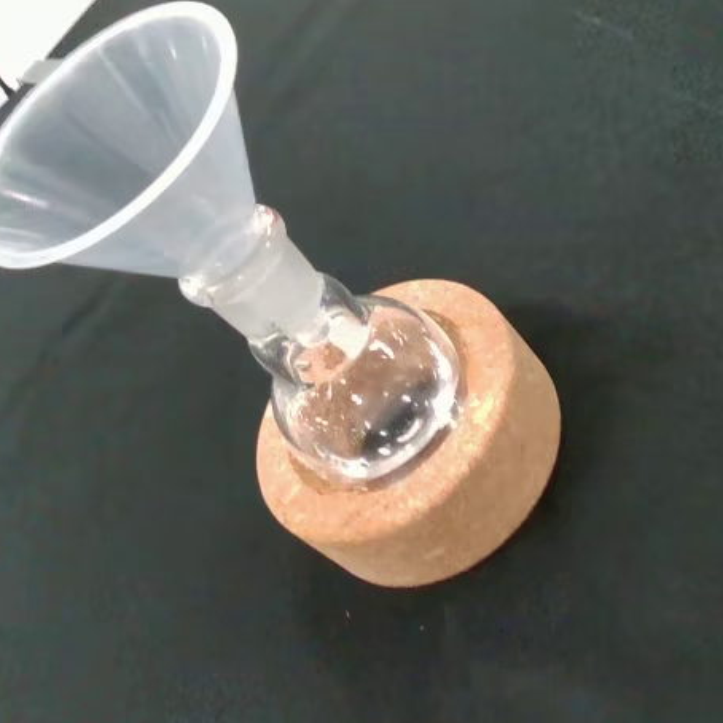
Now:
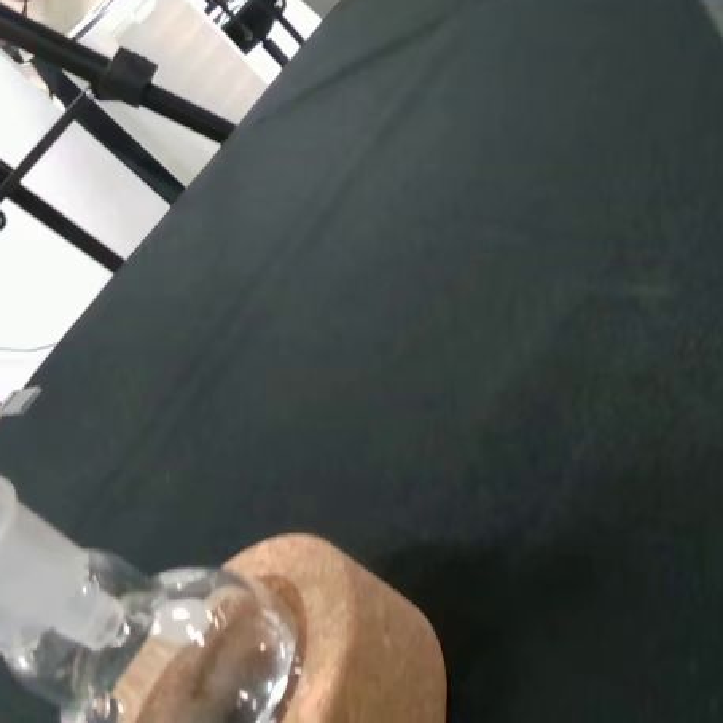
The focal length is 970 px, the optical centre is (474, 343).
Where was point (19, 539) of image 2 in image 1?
[286, 263]
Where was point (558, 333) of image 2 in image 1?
[666, 141]
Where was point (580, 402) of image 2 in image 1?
[686, 208]
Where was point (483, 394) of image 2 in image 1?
[589, 182]
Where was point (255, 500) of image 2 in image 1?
[352, 235]
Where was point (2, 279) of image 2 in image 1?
out of view
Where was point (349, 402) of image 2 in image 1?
[447, 161]
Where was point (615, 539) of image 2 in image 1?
[713, 327]
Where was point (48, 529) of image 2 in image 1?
[299, 253]
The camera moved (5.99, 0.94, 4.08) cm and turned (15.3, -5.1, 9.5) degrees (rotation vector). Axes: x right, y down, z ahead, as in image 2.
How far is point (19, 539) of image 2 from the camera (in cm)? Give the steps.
In image 1: (286, 263)
Lens distortion: small
Corrected for the turn = (286, 263) rotated by (-15.3, 5.1, -9.5) degrees = (383, 548)
Shift in x = 383 - 19 = 364 px
Pixels from centre = 383 - 474 = -91 px
Depth = (focal length * move right - pixels from centre * move ahead) / shift = (970 * 5.99 - (-91) * 4.08) / 364 = (5810.3 - (-371.28)) / 364 = 6181.58 / 364 = 17.0 cm
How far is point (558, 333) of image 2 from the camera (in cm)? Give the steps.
In image 1: (666, 141)
Lens distortion: small
Corrected for the turn = (666, 141) rotated by (-15.3, 5.1, -9.5) degrees = (737, 365)
Shift in x = 737 - 558 = 179 px
Pixels from centre = 737 - 474 = 263 px
Depth = (focal length * move right - pixels from centre * move ahead) / shift = (970 * 5.99 - 263 * 4.08) / 179 = (5810.3 - 1073.04) / 179 = 4737.26 / 179 = 26.5 cm
